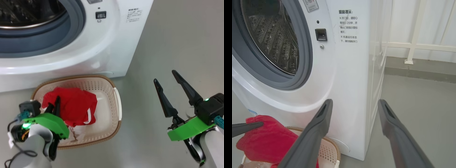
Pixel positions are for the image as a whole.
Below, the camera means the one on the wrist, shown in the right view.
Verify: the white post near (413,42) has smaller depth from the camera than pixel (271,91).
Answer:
No.
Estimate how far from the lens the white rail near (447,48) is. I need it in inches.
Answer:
31 in.
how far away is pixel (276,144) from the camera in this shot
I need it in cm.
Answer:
27 cm.
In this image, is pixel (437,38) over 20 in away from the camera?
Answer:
Yes.
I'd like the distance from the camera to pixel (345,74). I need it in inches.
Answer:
9 in.
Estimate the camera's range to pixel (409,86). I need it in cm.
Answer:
82 cm.
